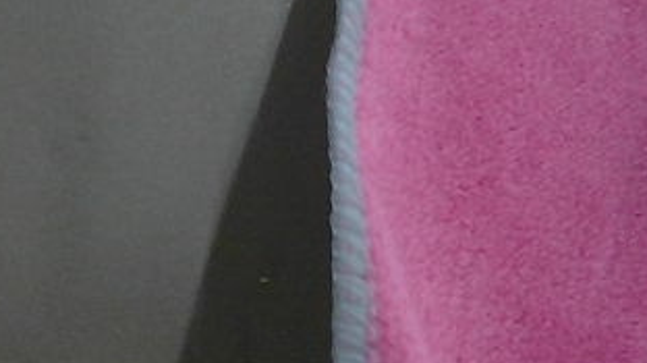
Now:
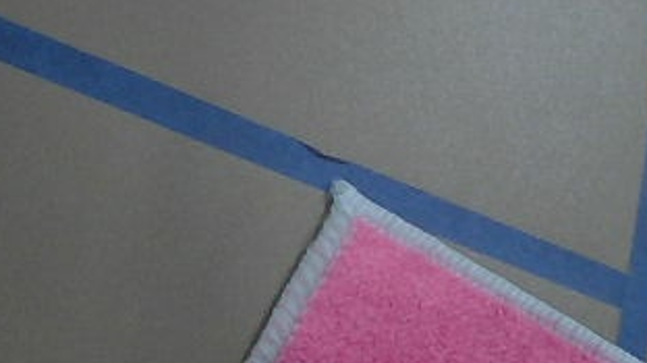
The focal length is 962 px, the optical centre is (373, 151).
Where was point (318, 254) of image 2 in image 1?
out of view
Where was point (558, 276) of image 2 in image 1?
out of view
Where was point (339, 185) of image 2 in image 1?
out of view
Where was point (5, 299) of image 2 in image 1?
out of view
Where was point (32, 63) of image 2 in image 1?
out of view
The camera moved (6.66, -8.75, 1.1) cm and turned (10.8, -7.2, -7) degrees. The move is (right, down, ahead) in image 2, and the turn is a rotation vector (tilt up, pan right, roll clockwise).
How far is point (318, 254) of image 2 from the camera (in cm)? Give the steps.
Same point in image 1: out of view, so can't triangulate
Depth ≈ 23.3 cm
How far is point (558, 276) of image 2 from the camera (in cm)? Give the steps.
Same point in image 1: out of view, so can't triangulate
Depth ≈ 25.7 cm
